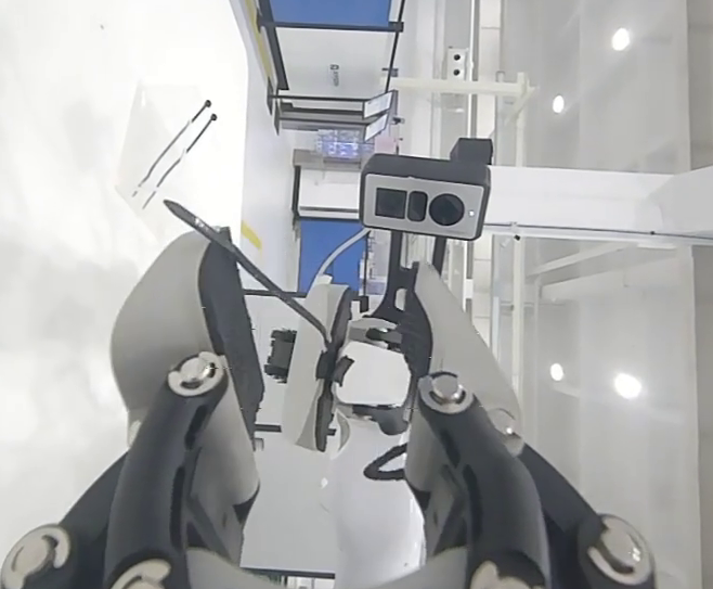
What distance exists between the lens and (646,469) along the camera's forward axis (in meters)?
4.047

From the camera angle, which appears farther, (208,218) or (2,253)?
(208,218)

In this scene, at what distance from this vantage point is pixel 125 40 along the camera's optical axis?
0.324 m

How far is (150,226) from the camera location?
0.391 meters

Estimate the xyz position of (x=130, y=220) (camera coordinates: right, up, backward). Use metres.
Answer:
(-0.171, 0.056, -0.356)

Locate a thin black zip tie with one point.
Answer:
(266,282)

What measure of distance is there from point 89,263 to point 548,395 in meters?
5.513

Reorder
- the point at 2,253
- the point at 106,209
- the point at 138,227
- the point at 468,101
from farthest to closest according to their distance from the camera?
the point at 468,101 → the point at 138,227 → the point at 106,209 → the point at 2,253

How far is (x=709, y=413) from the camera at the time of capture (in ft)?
11.996

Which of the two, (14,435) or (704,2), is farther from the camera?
(704,2)

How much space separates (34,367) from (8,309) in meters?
0.039

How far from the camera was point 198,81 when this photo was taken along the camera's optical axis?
19.31 inches

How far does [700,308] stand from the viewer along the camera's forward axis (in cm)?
374.6

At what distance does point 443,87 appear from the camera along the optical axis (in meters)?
5.072

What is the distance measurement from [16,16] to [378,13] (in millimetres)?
3122

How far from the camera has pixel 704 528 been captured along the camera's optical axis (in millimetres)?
3623

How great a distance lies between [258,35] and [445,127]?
2968 millimetres

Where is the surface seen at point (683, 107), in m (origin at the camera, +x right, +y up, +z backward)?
(2.510, 1.450, -3.810)
